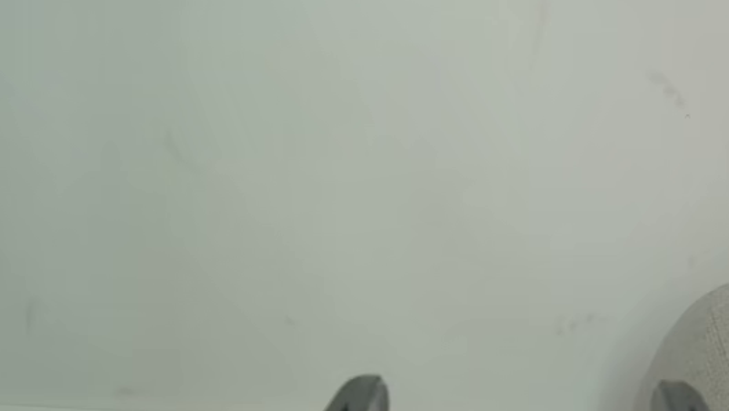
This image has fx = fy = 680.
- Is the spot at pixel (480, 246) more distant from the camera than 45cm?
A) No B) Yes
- B
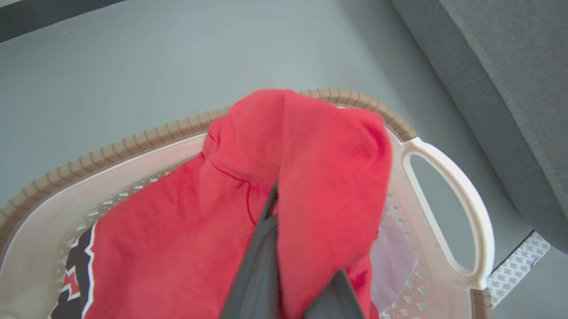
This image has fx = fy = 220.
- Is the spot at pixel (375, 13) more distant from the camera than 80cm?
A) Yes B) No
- B
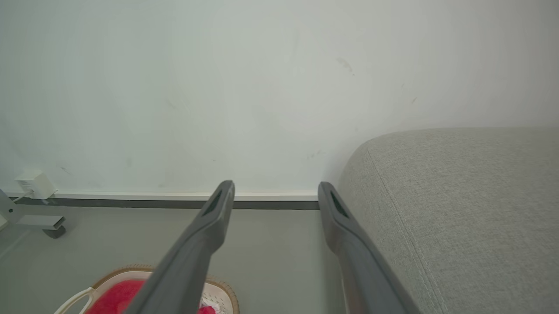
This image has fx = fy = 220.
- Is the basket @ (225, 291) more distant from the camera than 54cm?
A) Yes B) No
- B
